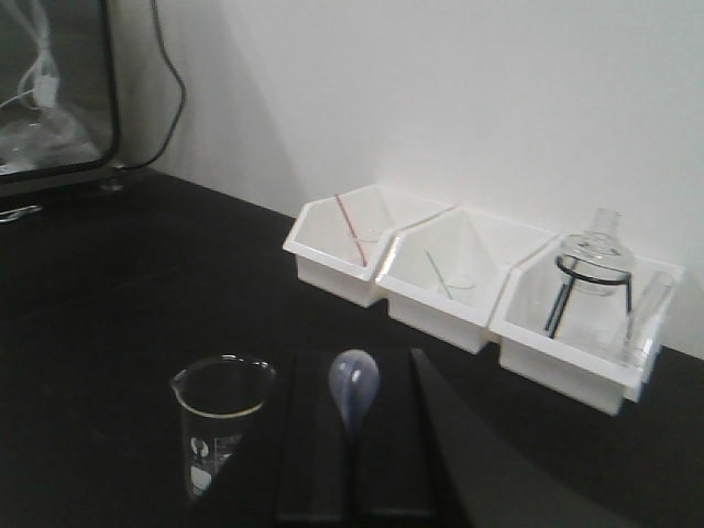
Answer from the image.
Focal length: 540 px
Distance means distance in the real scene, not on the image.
Let me check the distance from pixel (630,169) to pixel (435,196).
Answer:
29.0 cm
please estimate depth for pixel (162,191)
Answer:
118.4 cm
What's the z-distance of pixel (235,101) from the camera?
Answer:
110.9 cm
